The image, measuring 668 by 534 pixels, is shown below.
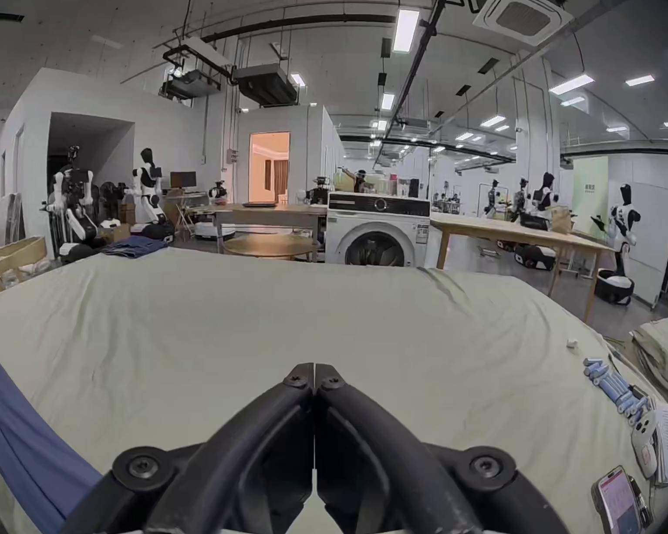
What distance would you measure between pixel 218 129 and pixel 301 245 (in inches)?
210.90

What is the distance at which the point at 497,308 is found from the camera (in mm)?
639

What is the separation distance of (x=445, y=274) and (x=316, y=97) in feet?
30.027

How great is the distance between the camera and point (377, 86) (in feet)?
23.577

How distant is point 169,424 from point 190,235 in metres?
4.578

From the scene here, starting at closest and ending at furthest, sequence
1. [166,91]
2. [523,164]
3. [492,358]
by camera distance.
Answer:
[492,358] < [166,91] < [523,164]

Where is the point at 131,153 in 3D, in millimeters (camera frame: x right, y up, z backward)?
(-3966, 2239, -3435)

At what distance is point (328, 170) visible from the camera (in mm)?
7052

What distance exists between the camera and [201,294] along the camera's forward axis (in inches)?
24.51

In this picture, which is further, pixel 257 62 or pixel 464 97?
pixel 464 97

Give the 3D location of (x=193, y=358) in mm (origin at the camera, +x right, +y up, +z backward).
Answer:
(-246, -166, -373)

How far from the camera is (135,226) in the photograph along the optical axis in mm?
3022

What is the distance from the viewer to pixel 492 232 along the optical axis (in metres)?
1.271

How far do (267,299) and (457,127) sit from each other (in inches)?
376.92

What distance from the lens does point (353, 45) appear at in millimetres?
5164

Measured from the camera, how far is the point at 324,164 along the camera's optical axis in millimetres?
6399

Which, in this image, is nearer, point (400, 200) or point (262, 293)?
point (262, 293)

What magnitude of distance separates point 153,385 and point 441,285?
0.825m

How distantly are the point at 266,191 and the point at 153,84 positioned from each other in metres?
4.402

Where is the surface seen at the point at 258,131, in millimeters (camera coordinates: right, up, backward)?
(-2000, 3665, -5800)

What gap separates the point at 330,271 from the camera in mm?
916

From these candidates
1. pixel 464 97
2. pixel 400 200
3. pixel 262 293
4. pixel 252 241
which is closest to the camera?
pixel 262 293
